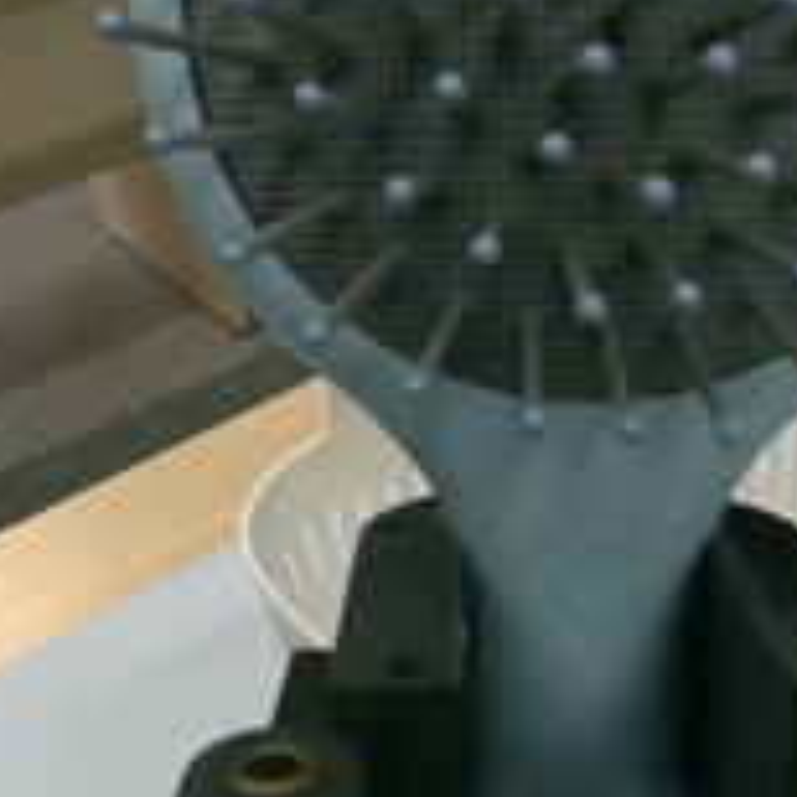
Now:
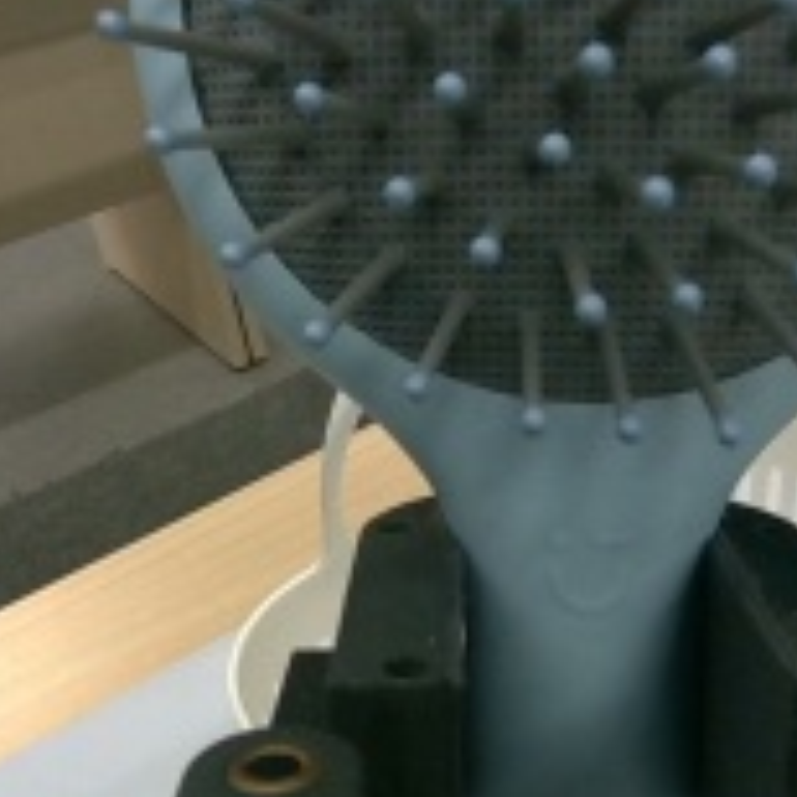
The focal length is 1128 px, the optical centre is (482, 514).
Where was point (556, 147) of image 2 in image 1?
moved
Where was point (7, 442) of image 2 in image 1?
[12, 406]
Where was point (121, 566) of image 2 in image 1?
[127, 485]
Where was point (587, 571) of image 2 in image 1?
moved
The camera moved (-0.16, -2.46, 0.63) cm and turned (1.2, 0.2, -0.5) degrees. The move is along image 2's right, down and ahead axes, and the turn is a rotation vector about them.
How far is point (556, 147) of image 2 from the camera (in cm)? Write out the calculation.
In image 1: it moved, so can't triangulate
Depth ≈ 7.8 cm
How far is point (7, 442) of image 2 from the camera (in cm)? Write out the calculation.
In image 1: (12, 406)
Lens distortion: small
With the camera's turn undone = (12, 406) rotated by (-1.2, -0.2, 0.5) degrees = (9, 426)
Shift in y = 426 − 442 = -16 px
Pixels from centre = 426 − 514 = -88 px
Depth = (focal length × move down − pixels from centre × move ahead) / shift = (1128 × (-2.46) − (-88) × 0.63) / (-16) = (-2774.88 − (-55.44)) / (-16) = -2719.44 / (-16) = 170.0 cm
